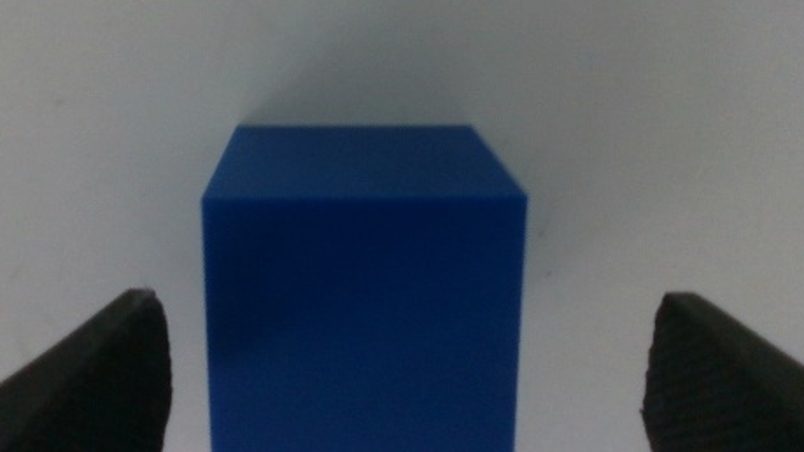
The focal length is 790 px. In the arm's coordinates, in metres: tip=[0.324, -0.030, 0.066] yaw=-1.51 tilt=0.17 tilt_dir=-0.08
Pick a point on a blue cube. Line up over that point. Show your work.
Blue cube: at (365, 216)
Going straight down, the gripper lands at: (404, 298)
Offset right in the picture ≈ -0.007 m
Offset up in the picture ≈ 0.015 m
Picture right, in the arm's axes = (cos(yaw), sin(yaw)) = (cos(-1.51), sin(-1.51)) = (0.061, -0.998)
Picture up, in the arm's axes = (-sin(yaw), cos(yaw)) = (0.998, 0.061)
Move = offset right × picture right + offset up × picture up = -0.007 × (0.061, -0.998) + 0.015 × (0.998, 0.061) = (0.015, 0.008) m
New position = tip + move = (0.324, -0.030) + (0.015, 0.008) = (0.339, -0.022) m
Distance to move = √(0.015² + 0.008²) = 0.017 m
Already lined up (within 0.02 m)? 0.017 < 0.02, so yes
